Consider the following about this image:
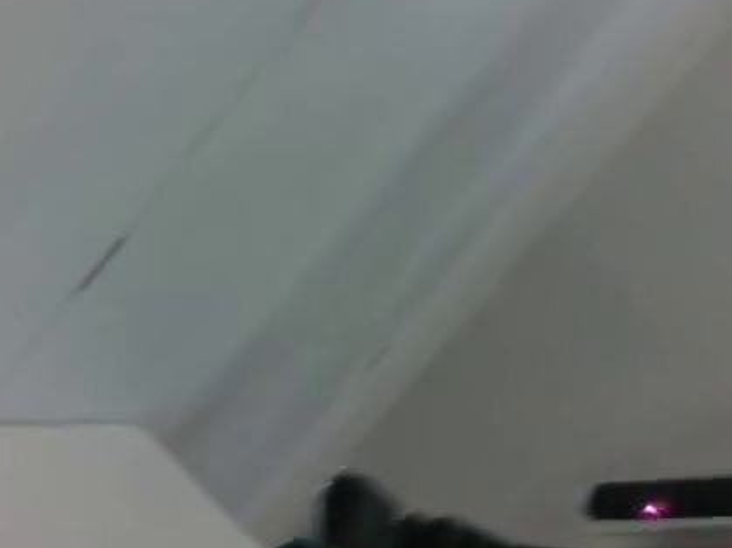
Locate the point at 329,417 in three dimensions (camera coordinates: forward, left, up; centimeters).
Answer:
(128.5, 4.4, -17.4)

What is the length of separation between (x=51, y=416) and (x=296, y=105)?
26.3 centimetres

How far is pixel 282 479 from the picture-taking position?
1.31 metres

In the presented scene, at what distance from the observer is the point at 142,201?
59.0 cm

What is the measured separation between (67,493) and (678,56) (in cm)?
107.5

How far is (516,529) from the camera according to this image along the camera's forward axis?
153.9cm

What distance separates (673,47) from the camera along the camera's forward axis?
1.39 metres

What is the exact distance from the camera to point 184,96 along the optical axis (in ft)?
1.81

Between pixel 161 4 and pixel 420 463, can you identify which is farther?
pixel 420 463

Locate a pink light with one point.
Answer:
(652, 510)

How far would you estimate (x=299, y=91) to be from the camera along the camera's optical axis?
64.9cm

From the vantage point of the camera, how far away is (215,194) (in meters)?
0.66

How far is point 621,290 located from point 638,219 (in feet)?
0.35

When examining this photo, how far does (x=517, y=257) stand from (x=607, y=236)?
13.1 cm

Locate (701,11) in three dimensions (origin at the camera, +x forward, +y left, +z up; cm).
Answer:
(135.6, -41.1, 32.5)

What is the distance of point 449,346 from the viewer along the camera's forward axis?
157.3cm

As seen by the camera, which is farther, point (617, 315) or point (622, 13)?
point (617, 315)

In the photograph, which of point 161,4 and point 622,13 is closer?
point 161,4
